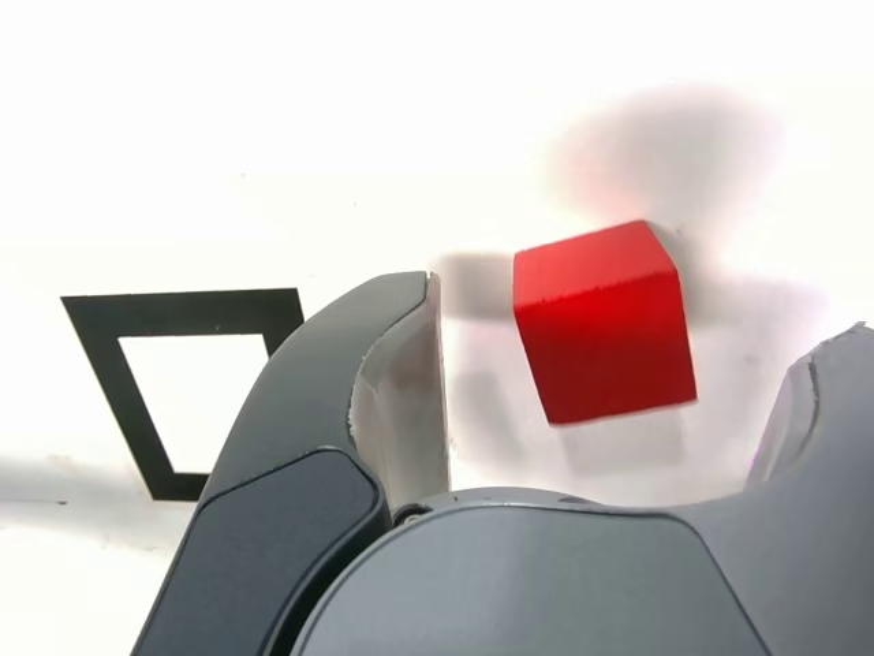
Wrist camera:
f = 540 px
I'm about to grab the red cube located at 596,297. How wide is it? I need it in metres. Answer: I'd say 0.039 metres.
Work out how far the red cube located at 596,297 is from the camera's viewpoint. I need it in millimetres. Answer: The red cube located at 596,297 sits about 131 millimetres away.
